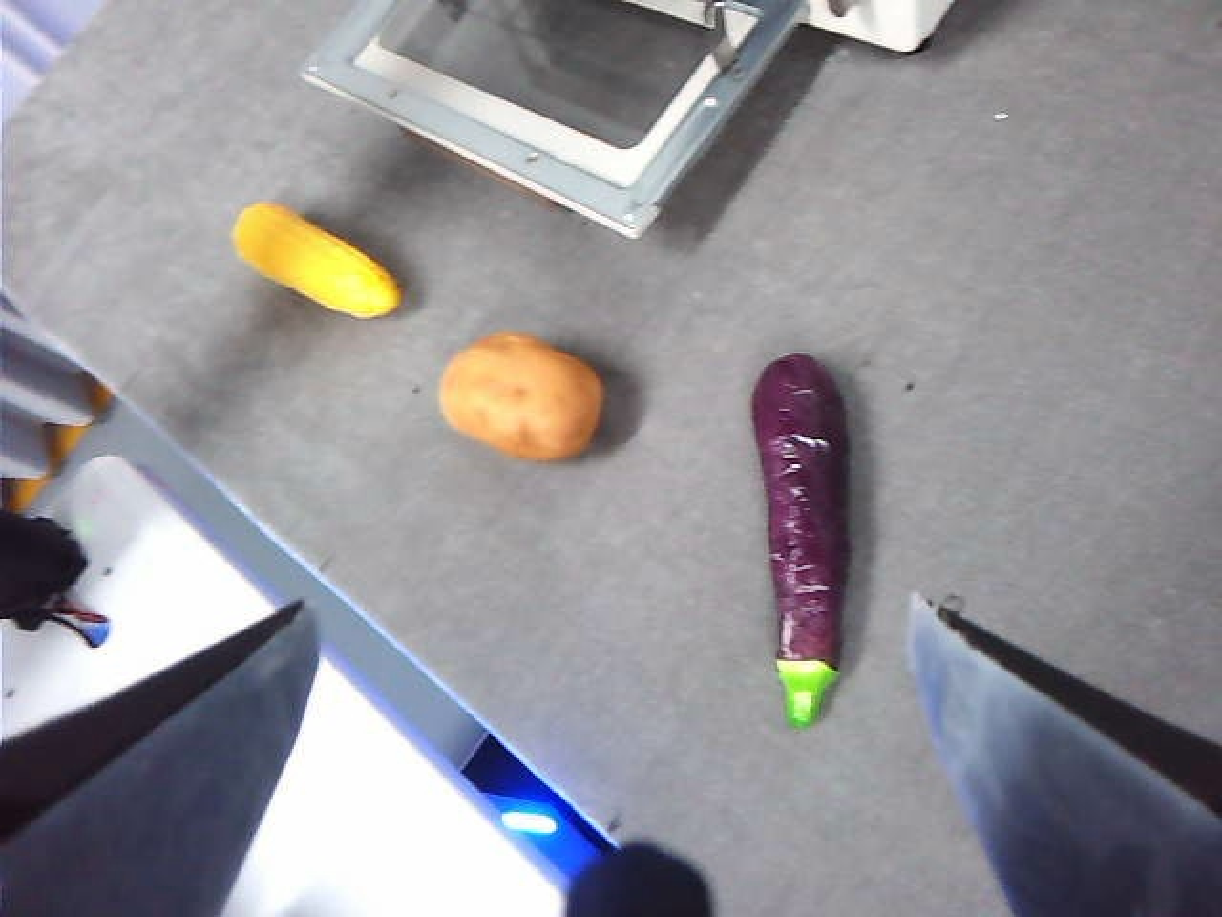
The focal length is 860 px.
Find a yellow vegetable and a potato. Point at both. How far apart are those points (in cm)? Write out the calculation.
Yellow vegetable: pixel (317, 260), depth ≈ 52.1 cm
Potato: pixel (520, 396), depth ≈ 42.7 cm
Difference across the image ≈ 16.0 cm
Depth difference = 52.1 − 42.7 = 9.4 cm
Total distance = √(difference across the image² + depth difference²) = √(16.0² + 9.4²) = 18.6 cm
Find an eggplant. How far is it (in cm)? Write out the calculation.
Location: (804, 522)
Edge pixels: (767, 543), (847, 535)
Size in the image = √((847 − 767)² + (543 − 535)²) = 80 px
Actual size ≈ 3.6 cm
Distance from the camera = focal length × actual size / size in the image = 860 × 3.6 / 80 = 38.7 cm
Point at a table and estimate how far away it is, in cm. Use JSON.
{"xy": [1070, 344], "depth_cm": 40.5}
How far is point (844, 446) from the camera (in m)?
0.403
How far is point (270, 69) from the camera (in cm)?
65.6
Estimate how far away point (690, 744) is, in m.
0.401
